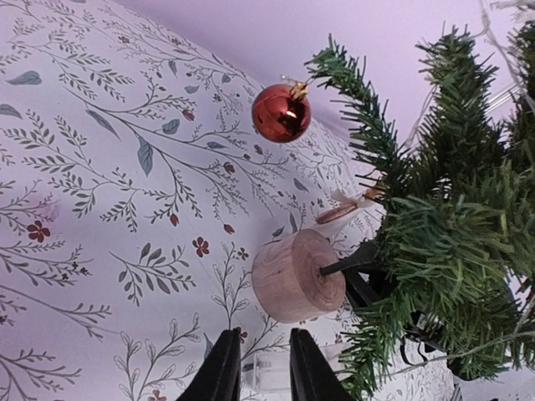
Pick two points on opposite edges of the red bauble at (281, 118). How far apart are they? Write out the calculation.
True size: about 4.4 cm
Edges: (279, 84), (283, 143)
Apparent size = sqrt((283 - 279)^2 + (143 - 84)^2) = 59 px
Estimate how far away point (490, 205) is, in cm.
11.8
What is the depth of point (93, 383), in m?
0.119
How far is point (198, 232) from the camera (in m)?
0.233
